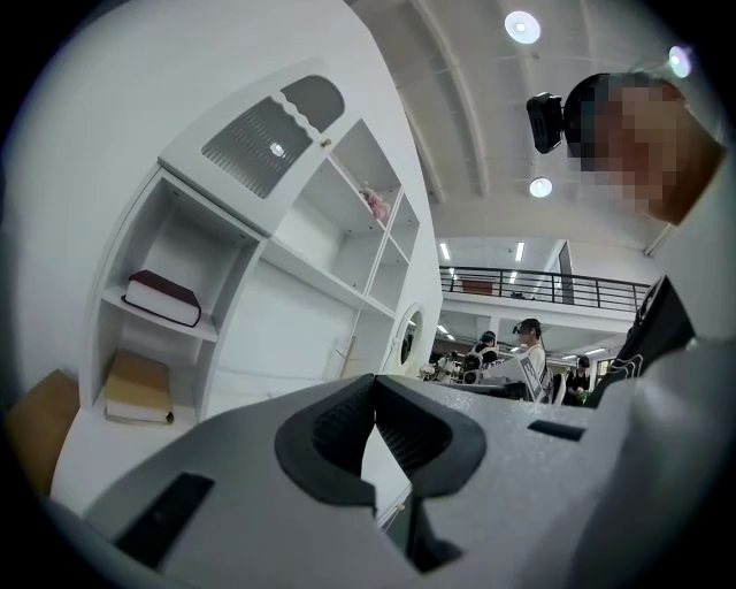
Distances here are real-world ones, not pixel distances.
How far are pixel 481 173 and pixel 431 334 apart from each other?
5099mm

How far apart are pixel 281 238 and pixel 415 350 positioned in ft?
5.56

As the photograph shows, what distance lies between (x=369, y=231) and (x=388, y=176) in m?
0.33

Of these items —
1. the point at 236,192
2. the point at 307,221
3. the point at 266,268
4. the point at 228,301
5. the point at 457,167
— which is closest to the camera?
the point at 236,192

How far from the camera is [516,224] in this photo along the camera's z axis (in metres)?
4.35

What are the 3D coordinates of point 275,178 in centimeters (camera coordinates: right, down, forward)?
(-22.9, -26.8, 34.1)

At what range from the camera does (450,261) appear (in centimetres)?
622.4

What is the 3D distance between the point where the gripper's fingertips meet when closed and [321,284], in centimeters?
59.8

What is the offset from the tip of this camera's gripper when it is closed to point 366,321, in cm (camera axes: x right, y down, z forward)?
(-3.8, 11.8, 84.9)

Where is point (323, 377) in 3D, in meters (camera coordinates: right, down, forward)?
(-0.257, 0.469, 0.859)

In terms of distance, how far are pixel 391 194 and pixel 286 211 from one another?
2.100ft

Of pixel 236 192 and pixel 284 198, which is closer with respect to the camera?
pixel 236 192

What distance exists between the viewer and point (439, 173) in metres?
4.77

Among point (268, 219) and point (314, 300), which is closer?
point (268, 219)

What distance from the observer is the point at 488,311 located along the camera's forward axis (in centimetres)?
375.0

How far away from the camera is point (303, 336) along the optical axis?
2.442 feet

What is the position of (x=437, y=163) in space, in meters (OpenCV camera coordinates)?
(2.045, -3.949, 4.497)

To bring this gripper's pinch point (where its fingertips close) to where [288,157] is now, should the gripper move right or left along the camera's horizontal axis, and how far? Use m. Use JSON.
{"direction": "left", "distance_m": 0.220}

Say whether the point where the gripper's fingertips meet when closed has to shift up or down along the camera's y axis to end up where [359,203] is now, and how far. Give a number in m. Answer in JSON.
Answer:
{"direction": "up", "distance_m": 0.391}

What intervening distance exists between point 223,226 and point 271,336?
0.46 m

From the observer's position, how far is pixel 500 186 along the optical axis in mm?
4167

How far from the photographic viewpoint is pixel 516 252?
483.8 cm

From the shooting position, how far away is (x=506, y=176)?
378.3 cm

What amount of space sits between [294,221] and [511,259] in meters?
6.81

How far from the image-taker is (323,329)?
0.84 meters

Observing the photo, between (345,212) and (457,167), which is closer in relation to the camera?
(345,212)

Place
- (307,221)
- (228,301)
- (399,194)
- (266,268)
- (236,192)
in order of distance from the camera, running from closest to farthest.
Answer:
(236,192) → (228,301) → (266,268) → (307,221) → (399,194)
